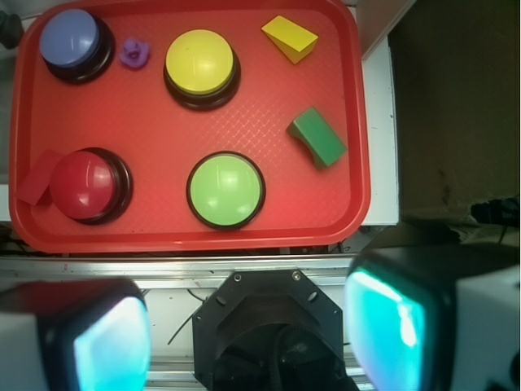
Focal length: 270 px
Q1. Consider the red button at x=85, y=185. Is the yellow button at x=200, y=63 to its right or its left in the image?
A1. Right.

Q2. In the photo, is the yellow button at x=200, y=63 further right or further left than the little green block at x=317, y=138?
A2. Left.

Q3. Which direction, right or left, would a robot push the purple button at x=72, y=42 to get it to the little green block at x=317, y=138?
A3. Right.

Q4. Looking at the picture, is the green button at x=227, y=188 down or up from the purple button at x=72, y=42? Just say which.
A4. Down.

